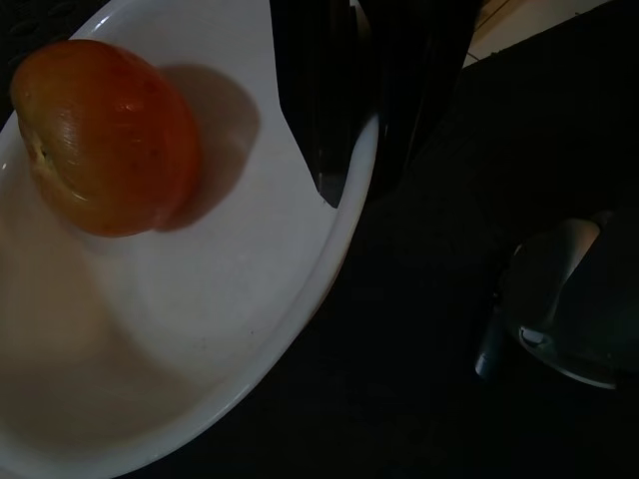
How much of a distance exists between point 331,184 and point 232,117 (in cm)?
7.7

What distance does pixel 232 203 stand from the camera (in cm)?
13.9

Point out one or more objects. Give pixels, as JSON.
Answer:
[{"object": "plate", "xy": [201, 379]}]

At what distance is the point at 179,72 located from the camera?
0.485ft

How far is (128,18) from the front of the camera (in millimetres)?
144

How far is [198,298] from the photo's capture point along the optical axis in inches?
5.41

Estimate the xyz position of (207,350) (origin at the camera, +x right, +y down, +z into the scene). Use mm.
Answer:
(-35, 32, 124)

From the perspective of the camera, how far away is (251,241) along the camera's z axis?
0.429 ft

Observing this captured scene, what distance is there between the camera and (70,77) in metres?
0.127

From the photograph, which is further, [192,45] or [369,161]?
[192,45]

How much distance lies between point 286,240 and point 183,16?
0.095 meters

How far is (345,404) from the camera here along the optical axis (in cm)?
60.5

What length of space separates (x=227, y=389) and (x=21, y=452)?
6.3 centimetres

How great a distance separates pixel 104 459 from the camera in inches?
3.64

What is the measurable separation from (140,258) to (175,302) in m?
0.024

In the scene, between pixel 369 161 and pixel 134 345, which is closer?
pixel 369 161

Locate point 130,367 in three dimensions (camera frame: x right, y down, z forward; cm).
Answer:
(-6.2, 3.9, 13.1)
